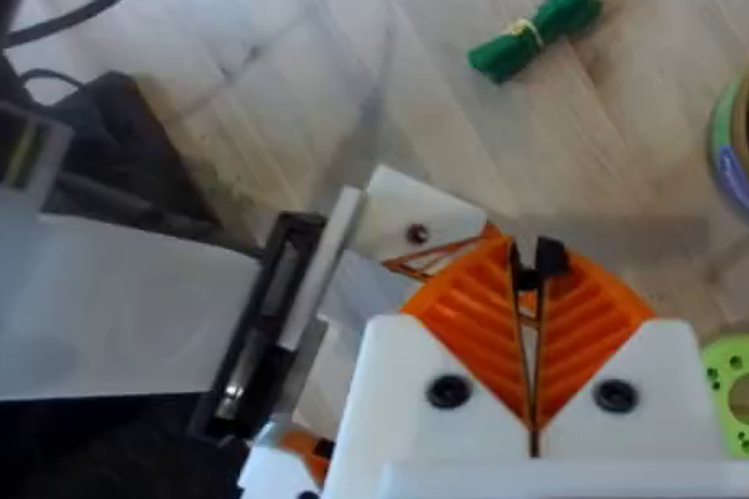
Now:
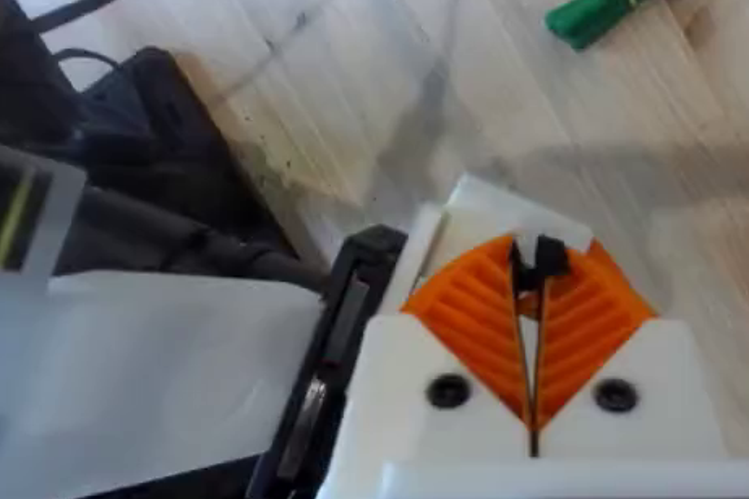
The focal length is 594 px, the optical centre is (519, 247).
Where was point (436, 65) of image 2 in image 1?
[373, 94]
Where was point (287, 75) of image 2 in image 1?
[239, 99]
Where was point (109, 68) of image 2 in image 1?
[73, 89]
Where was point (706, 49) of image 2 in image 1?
[604, 86]
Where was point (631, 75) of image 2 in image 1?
[543, 106]
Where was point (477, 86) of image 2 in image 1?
[409, 113]
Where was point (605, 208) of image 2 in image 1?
[521, 220]
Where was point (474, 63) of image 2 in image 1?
[407, 93]
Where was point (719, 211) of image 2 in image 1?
[619, 224]
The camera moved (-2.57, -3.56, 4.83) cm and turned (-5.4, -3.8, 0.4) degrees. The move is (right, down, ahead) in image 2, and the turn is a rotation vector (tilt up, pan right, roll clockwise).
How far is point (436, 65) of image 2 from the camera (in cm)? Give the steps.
In image 1: (373, 94)
Lens distortion: small
Without the rotation = (373, 94) rotated by (5.4, 3.8, -0.4) degrees = (409, 36)
Disparity in y = 36 - 65 = -29 px
Pixels from centre = 36 - 247 = -211 px
Depth = (focal length × move down - pixels from centre × move ahead) / disparity = (594 × (-3.56) - (-211) × 4.83) / (-29) = (-2114.64 - (-1019.13)) / (-29) = -1095.51 / (-29) = 37.8 cm
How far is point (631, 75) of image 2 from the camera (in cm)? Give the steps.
In image 1: (543, 106)
Lens distortion: small
Without the rotation = (543, 106) rotated by (5.4, 3.8, -0.4) degrees = (583, 44)
Disparity in x = 583 - 631 = -48 px
Pixels from centre = 583 - 519 = 64 px
Depth = (focal length × move right - pixels from centre × move ahead) / disparity = (594 × (-2.57) - 64 × 4.83) / (-48) = (-1526.58 - 309.12) / (-48) = -1835.7 / (-48) = 38.2 cm
